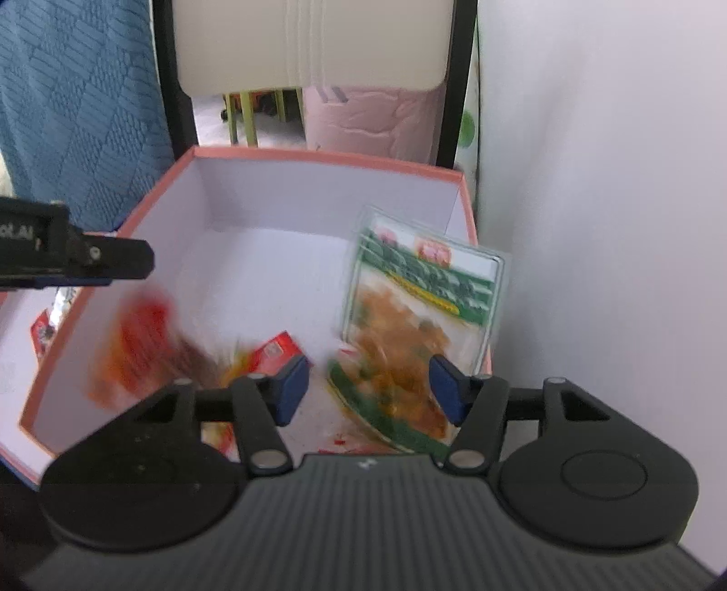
Prompt: Distance of the white wall at (613, 181) from the lens?
Response: 32.8 cm

Prompt: distance from the surface at (250, 313) to the white wall at (613, 181)?
Response: 45.5 cm

Prompt: For the log: distance between the surface at (250, 152) and the surface at (286, 78)?
Response: 8.7 cm

Prompt: Is the camera closer to the surface at (286, 78) than to the surface at (328, 232)? True or false?
Response: true

Prompt: Compute the depth of the surface at (250, 313) in camera coordinates.
Response: 30.9 cm

